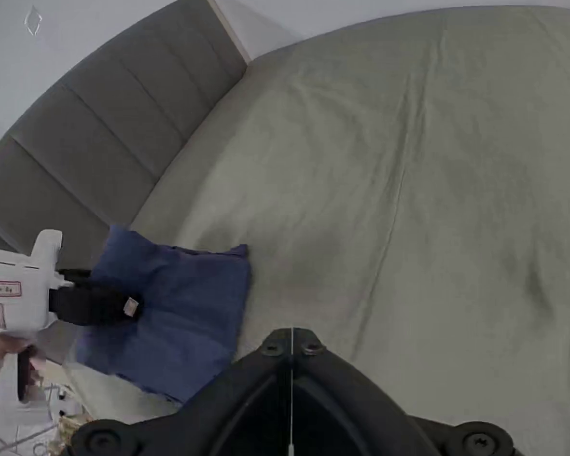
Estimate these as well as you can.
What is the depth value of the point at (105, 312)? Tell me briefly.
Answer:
Looks like 26.2 centimeters.
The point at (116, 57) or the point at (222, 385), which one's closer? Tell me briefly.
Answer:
Pretty sure it's the point at (222, 385).
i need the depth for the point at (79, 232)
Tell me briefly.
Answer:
Roughly 46.7 centimeters from the viewpoint.
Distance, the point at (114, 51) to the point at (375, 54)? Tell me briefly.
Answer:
About 63.0 centimeters, straight-line.
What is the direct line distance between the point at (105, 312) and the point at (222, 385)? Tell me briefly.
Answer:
Somewhere around 27.1 centimeters.
